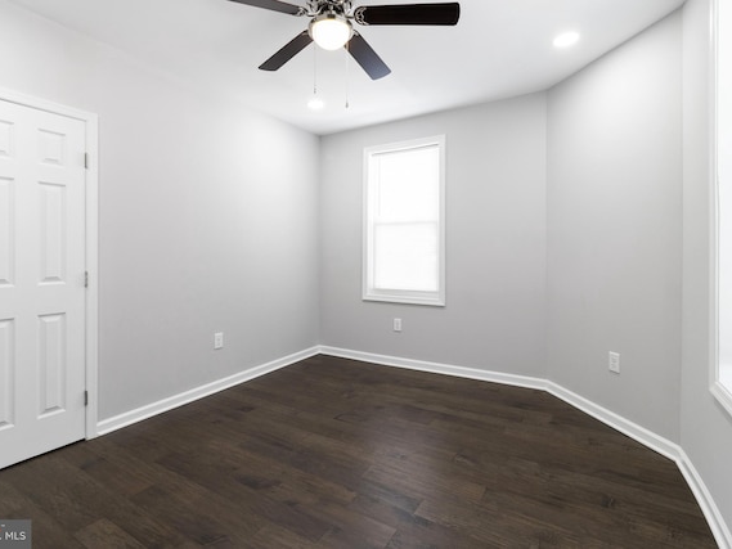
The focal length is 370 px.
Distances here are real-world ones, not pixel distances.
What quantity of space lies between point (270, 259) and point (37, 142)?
2.06 meters

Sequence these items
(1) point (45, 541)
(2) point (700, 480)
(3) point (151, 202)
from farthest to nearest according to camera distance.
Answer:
(3) point (151, 202)
(2) point (700, 480)
(1) point (45, 541)

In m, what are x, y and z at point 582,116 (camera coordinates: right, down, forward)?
(1.68, -1.24, 2.92)

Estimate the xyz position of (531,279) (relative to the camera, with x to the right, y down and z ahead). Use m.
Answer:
(1.51, 0.05, 3.40)

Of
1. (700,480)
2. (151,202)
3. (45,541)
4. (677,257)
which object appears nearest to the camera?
(45,541)

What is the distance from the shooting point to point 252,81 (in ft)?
9.82

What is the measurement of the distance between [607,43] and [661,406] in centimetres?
242

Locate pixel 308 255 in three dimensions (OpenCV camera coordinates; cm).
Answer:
(-70, -23, 437)

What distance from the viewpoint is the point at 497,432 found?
8.36 feet

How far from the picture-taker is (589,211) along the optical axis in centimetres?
288

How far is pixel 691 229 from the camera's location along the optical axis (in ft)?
6.79

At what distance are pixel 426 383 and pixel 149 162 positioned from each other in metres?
3.02

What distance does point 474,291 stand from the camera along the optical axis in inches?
144

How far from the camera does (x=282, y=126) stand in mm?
3918

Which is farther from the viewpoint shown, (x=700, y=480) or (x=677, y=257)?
(x=677, y=257)

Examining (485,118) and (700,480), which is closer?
(700,480)

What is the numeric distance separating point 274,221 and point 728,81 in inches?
134

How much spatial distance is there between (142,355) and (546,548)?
108 inches

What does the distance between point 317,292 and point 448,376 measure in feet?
5.99

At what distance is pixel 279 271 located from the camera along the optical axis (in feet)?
13.0

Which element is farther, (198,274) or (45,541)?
(198,274)

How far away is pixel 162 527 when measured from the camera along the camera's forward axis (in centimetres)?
160

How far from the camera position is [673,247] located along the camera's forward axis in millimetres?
2263
